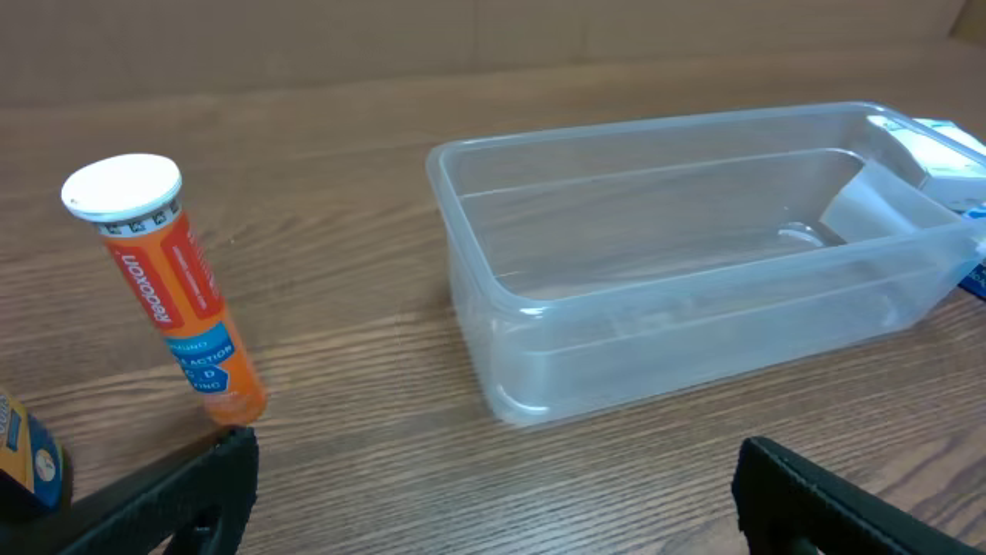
### fingertips to the container at column 689, row 248, forward component along the approach axis only in cm?
27.4 cm

### how much to nudge the hand left or right for the container at column 689, row 248
I need it in cm.
14.4 cm to the right

